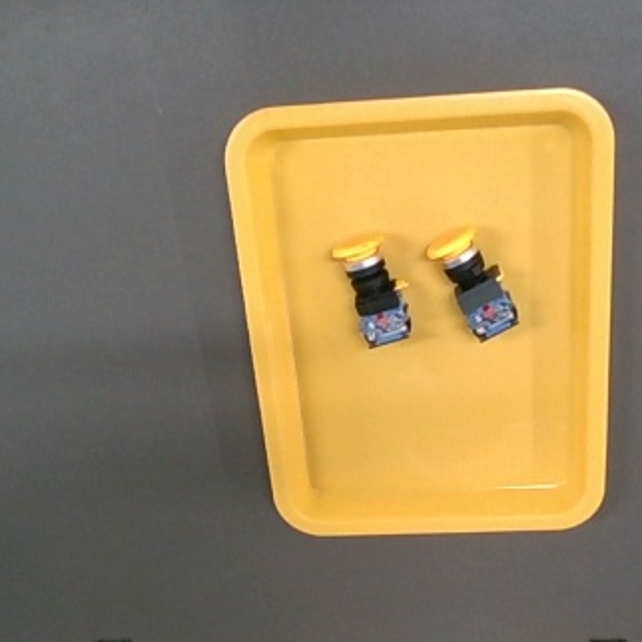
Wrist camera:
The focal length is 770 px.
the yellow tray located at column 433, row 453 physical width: 27 centimeters
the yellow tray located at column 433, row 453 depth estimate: 64 centimeters
